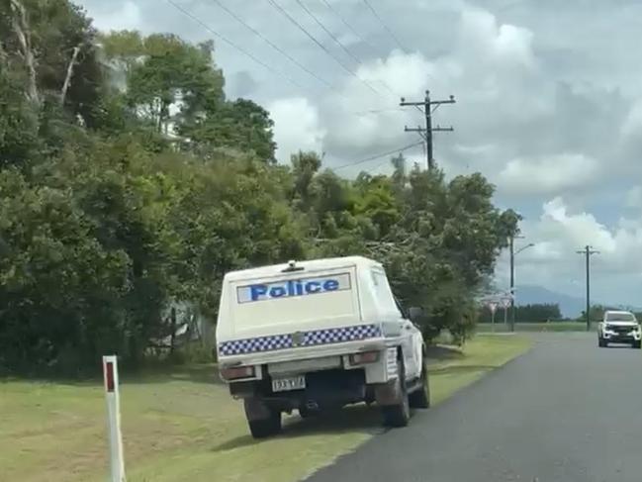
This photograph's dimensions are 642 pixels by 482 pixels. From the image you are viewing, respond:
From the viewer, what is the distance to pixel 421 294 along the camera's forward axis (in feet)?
133

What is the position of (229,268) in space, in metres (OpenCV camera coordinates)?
(-2.36, 0.71, 31.74)

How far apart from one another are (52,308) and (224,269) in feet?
16.3

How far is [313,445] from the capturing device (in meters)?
15.7

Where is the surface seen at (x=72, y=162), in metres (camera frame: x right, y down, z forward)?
(-5.94, -1.87, 29.58)

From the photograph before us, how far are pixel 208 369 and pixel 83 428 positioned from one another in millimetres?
12712

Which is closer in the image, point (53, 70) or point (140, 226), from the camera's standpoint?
point (140, 226)

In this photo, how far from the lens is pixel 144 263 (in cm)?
3014

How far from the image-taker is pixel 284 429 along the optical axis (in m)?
19.0

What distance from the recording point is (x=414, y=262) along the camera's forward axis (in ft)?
130

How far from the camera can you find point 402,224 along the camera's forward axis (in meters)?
43.5

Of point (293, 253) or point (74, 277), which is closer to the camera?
point (74, 277)

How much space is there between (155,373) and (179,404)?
6372 mm

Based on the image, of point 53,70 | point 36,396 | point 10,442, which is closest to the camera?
point 10,442

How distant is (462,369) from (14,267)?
16.1m

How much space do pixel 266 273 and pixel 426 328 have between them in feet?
98.4

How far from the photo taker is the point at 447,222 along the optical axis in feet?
137

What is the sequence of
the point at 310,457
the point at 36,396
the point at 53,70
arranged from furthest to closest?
the point at 53,70, the point at 36,396, the point at 310,457

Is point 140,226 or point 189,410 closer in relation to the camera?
point 189,410

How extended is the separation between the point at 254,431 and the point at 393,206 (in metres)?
28.2

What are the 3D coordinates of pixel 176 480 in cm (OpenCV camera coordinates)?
(-155, 256, 1324)

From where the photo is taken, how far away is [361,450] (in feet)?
49.0

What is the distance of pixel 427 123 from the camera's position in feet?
173
